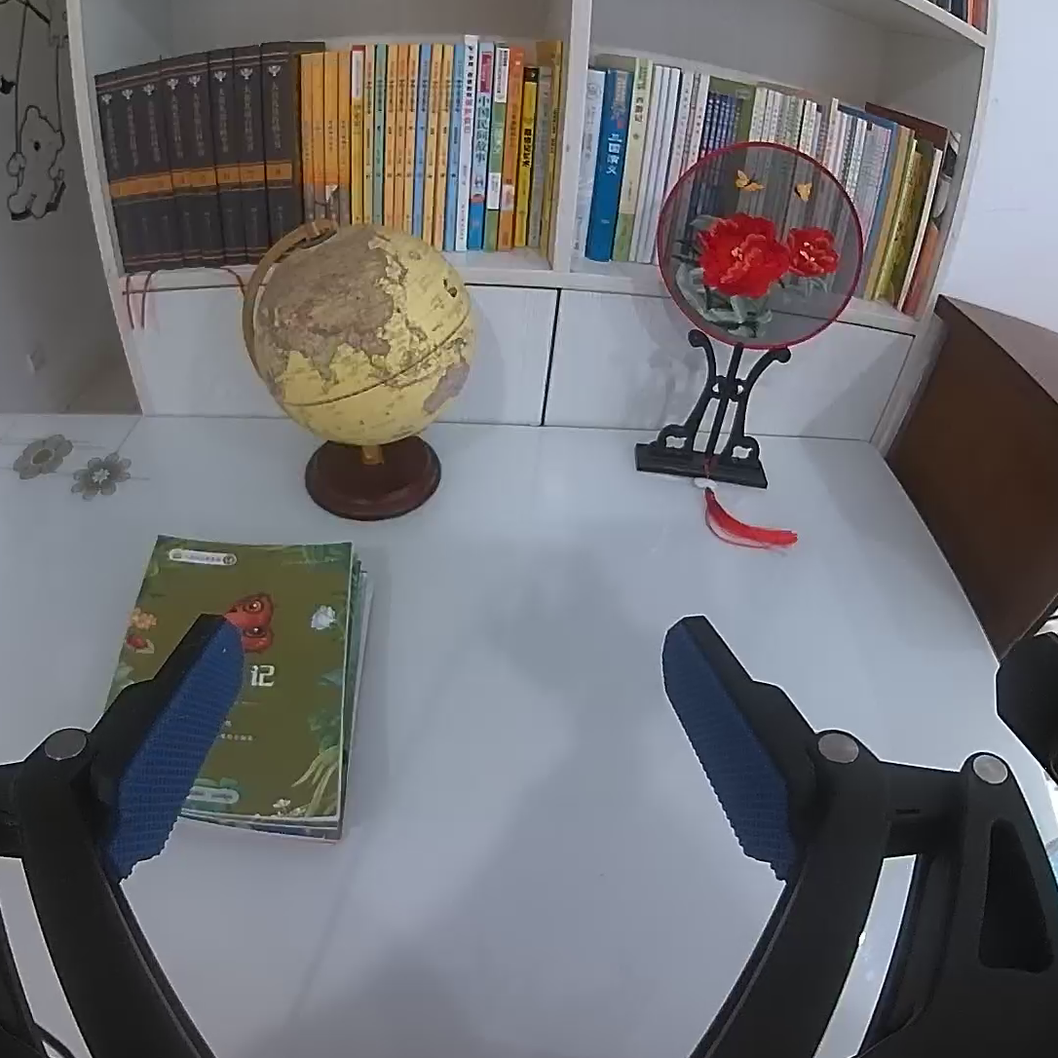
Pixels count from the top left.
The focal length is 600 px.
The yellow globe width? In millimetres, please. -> 177
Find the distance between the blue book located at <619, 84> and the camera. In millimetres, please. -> 493
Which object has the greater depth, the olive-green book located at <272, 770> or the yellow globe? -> yellow globe
